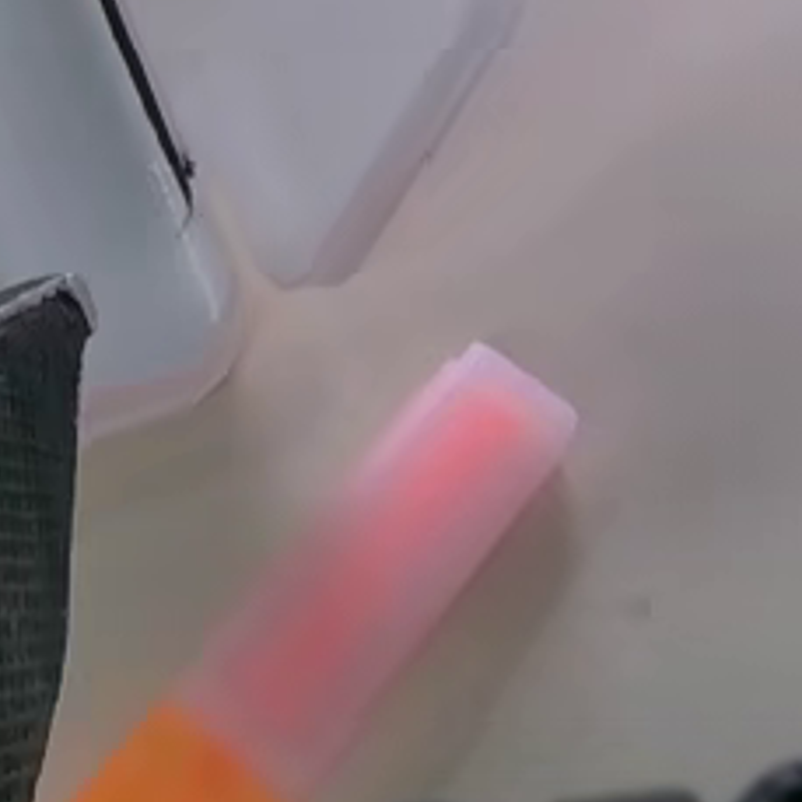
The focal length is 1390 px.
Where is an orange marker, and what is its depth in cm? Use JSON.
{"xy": [229, 758], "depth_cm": 20.1}
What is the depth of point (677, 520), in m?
0.24
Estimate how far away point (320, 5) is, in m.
0.20
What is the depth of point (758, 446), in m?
0.25
